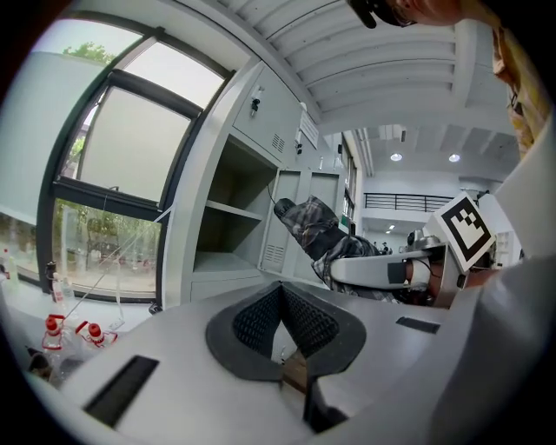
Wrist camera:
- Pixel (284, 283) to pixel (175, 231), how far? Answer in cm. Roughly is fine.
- Around 56cm
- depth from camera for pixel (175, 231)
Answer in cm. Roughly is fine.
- Around 46cm
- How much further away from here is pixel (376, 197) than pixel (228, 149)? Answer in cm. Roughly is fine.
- Around 498cm
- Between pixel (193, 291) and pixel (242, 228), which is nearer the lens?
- Pixel (193, 291)
